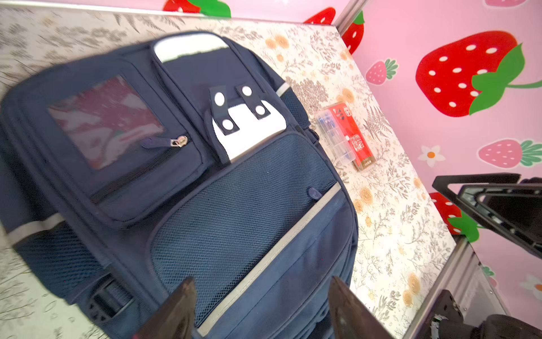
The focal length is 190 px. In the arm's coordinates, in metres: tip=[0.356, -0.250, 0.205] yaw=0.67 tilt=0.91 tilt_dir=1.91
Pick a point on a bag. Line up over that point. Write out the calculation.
Bag: at (168, 174)
Where the gripper would land: (219, 273)
Offset right in the image ≈ -0.062 m
Offset up in the image ≈ 0.097 m
Image right, in the arm's axes = (cos(yaw), sin(yaw)) = (cos(0.67), sin(0.67)) = (0.784, 0.621)
Image up, in the arm's axes = (-sin(yaw), cos(yaw)) = (-0.621, 0.784)
Move = offset right * image right + offset up * image up = -0.062 * (0.784, 0.621) + 0.097 * (-0.621, 0.784) = (-0.109, 0.038) m
Goal = tip + move = (0.356, -0.250) + (-0.109, 0.038) = (0.247, -0.212) m
Distance to move = sqrt((-0.109)^2 + 0.038^2) = 0.115 m
Lined up before the move (within 0.02 m)? 0.115 >= 0.02, so no
